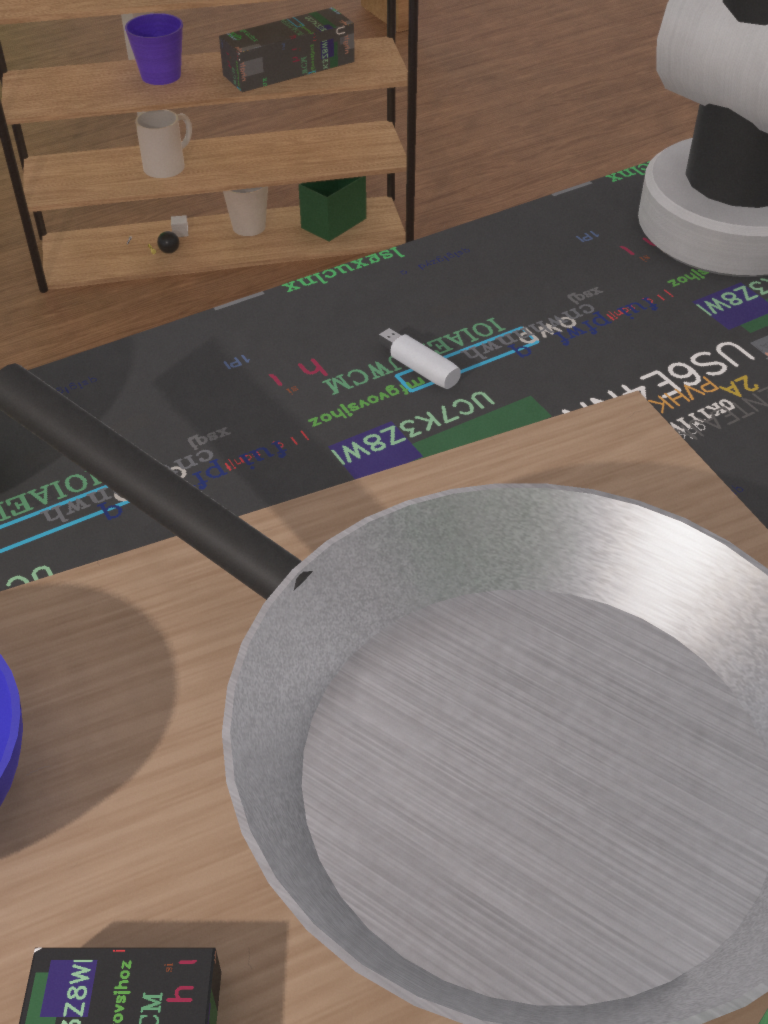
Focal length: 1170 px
From where the picture was taken, the plug at (421, 359) is about 0.632 metres away.
The distance from the camera to pixel (443, 36) comes out to 2.763 metres.
Weighing the pan at (493, 739) against pixel (639, 992) for camera distance, the nearer is pixel (639, 992).
Depth-wise, pixel (670, 255) exceeds pixel (345, 798) by 0.259 metres.
